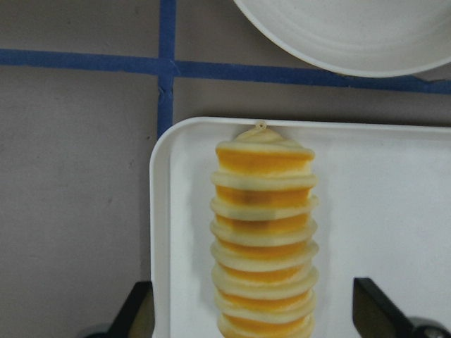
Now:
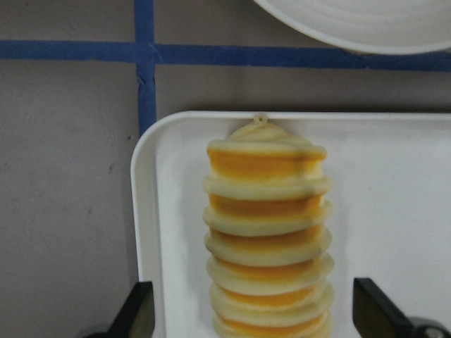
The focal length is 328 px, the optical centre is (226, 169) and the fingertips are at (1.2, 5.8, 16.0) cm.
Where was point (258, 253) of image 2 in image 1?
[256, 236]
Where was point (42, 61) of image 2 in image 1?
[78, 70]
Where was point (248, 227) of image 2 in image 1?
[248, 213]
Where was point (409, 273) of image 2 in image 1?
[383, 262]
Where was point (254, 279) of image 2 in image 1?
[252, 257]
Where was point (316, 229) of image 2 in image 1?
[304, 217]
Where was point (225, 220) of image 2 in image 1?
[229, 207]
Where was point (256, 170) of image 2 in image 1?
[257, 166]
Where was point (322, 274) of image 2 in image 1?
[308, 256]
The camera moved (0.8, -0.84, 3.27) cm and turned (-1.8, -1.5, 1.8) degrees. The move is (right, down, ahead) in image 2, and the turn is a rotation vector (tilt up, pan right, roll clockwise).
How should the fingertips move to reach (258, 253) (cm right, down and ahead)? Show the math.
Match in image 1: (256, 236)
Lens distortion: small
Without the rotation = (256, 236) rotated by (1.8, 1.5, -1.8) degrees = (266, 224)
Parallax in y = 224 - 253 = -29 px
Pixels from centre = 224 - 169 = 55 px
Depth = (focal length * move down - pixels from centre * move ahead) / parallax = (328 * (-0.84) - 55 * 3.27) / (-29) = (-275.52 - 179.85) / (-29) = -455.37 / (-29) = 15.7 cm
Right of the camera = (x - centre x) * depth / focal length = (258 - 226) * 15.7 / 328 = 1.5 cm
Down from the camera = (y - centre y) * depth / focal length = (253 - 169) * 15.7 / 328 = 4.0 cm
From the fingertips = (right, down, depth) - fingertips = (1.5, 4.0, 15.7) - (1.2, 5.8, 16.0) = (0.3, -1.8, -0.3) cm
Between the fingers? maybe
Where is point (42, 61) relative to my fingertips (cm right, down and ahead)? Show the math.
Match in image 1: (78, 70)
Lens distortion: small
Without the rotation = (78, 70) rotated by (1.8, 1.5, -1.8) degrees = (84, 64)
Parallax in x = 84 - 42 = 42 px
Pixels from centre = 84 - 226 = -142 px
Depth = (focal length * move right - pixels from centre * move ahead) / parallax = (328 * 0.8 - (-142) * 3.27) / 42 = (262.4 - (-464.34)) / 42 = 726.74 / 42 = 17.3 cm
Right of the camera = (x - centre x) * depth / focal length = (42 - 226) * 17.3 / 328 = -9.7 cm
Down from the camera = (y - centre y) * depth / focal length = (61 - 169) * 17.3 / 328 = -5.7 cm
From the fingertips = (right, down, depth) - fingertips = (-9.7, -5.7, 17.3) - (1.2, 5.8, 16.0) = (-10.9, -11.5, 1.3) cm
Between the fingers? no
